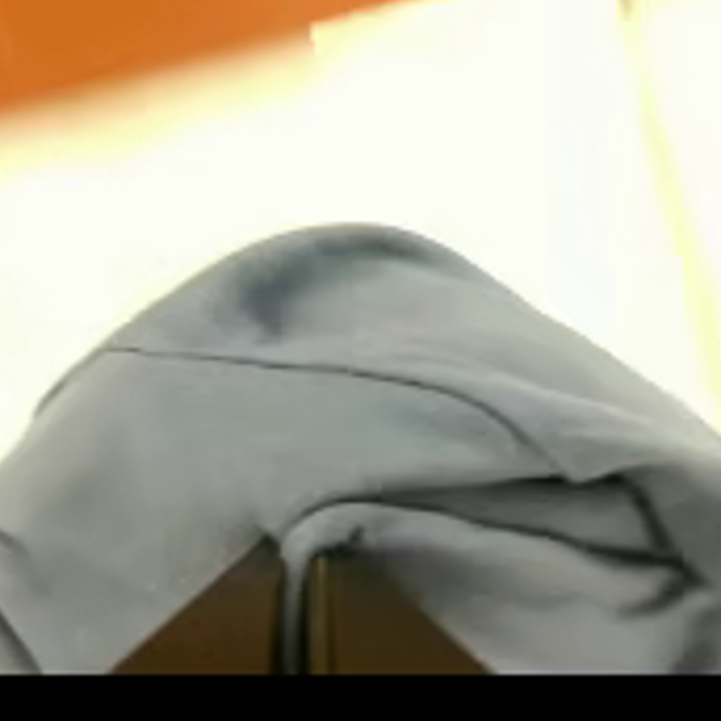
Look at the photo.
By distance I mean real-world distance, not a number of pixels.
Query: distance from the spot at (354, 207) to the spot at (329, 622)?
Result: approximately 13.8 in
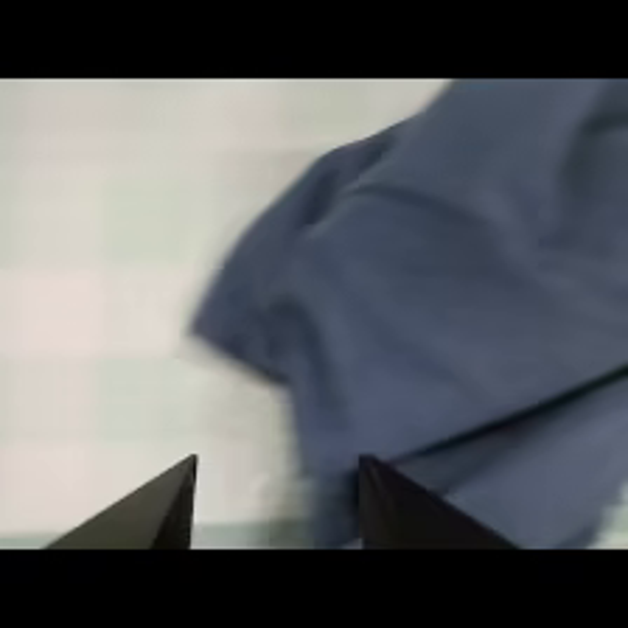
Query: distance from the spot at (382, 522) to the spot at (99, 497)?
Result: approximately 7.5 in
